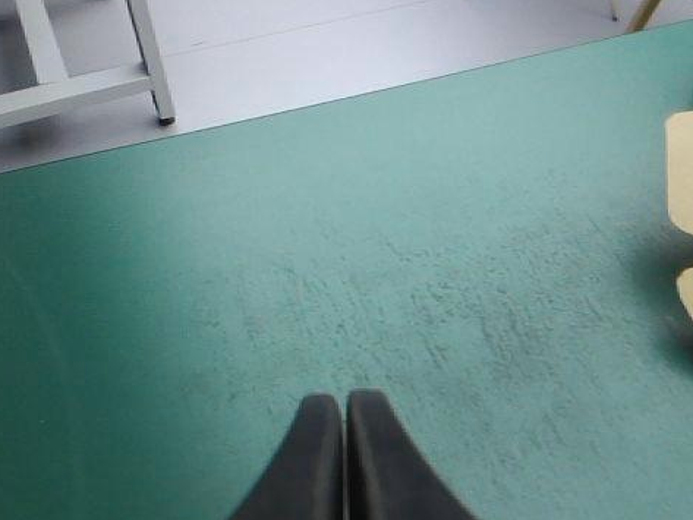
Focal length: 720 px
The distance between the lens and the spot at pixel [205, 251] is 69 cm.
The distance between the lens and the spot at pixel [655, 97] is 85 cm.
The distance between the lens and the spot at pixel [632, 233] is 69 cm.
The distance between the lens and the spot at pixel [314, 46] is 251 cm.
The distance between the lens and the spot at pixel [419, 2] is 269 cm.
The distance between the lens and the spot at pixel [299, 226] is 71 cm.
